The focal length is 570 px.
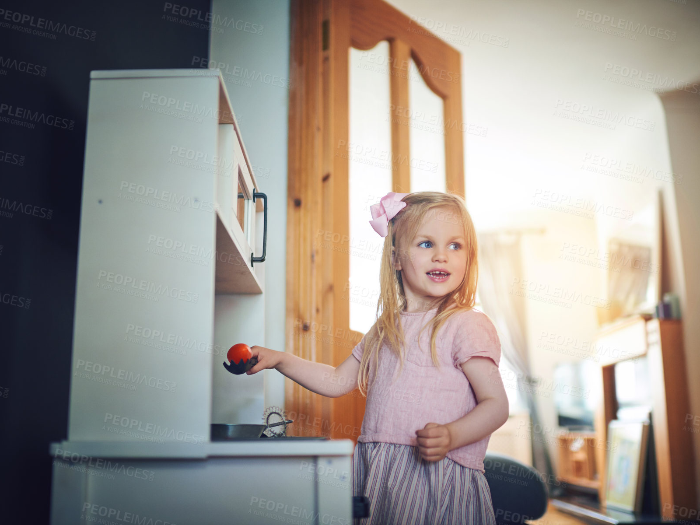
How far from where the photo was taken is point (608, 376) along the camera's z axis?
4684 millimetres

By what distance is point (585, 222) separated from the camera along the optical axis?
625 centimetres

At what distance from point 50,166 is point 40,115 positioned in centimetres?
10

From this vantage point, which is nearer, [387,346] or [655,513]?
[387,346]

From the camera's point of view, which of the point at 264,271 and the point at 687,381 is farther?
the point at 687,381

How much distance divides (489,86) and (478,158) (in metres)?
1.11

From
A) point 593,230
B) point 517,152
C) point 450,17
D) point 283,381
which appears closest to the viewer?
point 283,381

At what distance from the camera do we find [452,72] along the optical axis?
2.52m

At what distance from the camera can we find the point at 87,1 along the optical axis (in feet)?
4.15

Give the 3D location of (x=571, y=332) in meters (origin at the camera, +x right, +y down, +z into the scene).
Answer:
(2.38, 0.75, 6.12)

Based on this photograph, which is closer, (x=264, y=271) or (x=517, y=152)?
(x=264, y=271)

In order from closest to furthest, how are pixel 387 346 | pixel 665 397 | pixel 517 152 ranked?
pixel 387 346
pixel 665 397
pixel 517 152

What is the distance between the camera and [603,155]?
16.0ft

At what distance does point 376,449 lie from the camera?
1234 millimetres

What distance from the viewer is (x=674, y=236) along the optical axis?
394cm

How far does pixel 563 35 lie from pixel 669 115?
1.35 m

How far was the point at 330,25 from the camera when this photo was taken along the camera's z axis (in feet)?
6.61

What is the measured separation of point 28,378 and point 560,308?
601 centimetres

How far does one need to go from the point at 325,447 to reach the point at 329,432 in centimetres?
94

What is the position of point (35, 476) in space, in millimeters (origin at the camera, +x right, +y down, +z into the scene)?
(-561, 382, 1019)

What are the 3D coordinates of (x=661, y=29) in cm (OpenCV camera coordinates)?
(183, -137, 333)

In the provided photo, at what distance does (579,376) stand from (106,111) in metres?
5.51

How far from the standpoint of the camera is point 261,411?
153 cm
